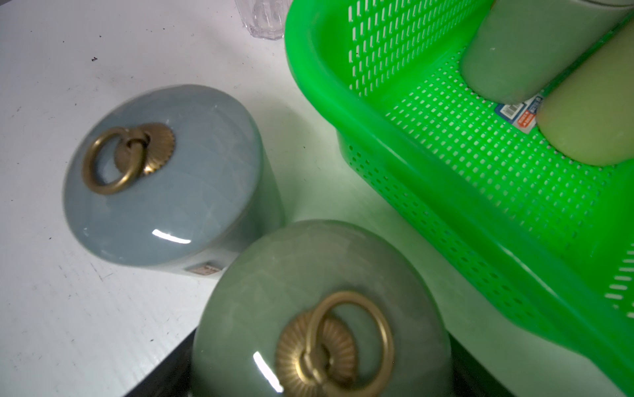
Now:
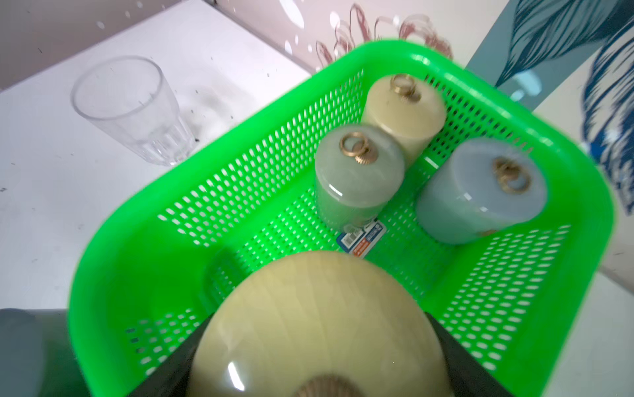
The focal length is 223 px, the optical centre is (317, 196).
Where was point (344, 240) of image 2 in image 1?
[503, 111]
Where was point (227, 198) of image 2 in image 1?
[393, 31]
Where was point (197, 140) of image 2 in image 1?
hidden
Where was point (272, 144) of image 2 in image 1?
out of view
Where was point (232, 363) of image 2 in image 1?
moved
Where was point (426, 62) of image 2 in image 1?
out of view
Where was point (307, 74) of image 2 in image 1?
out of view
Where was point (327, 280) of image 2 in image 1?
moved
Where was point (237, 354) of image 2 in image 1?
moved
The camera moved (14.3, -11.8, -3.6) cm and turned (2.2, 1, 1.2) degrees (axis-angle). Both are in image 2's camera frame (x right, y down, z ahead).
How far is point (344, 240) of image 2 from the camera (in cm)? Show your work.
Match in image 1: (503, 111)
Lens distortion: small
Corrected for the turn = (503, 111) rotated by (-2.2, -1, -1.2) degrees = (492, 118)
Shift in x = 492 − 344 = 148 px
Pixels from centre = 492 − 317 = 175 px
Depth = (focal length × move right − pixels from centre × move ahead) / shift = (223 × 14.3 − 175 × (-3.6)) / 148 = (3188.9 − (-630)) / 148 = 3818.9 / 148 = 25.8 cm
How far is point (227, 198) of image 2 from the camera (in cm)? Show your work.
Match in image 1: (393, 31)
Lens distortion: small, but non-square pixels can throw off triangulation
Estimated depth ≈ 21.4 cm
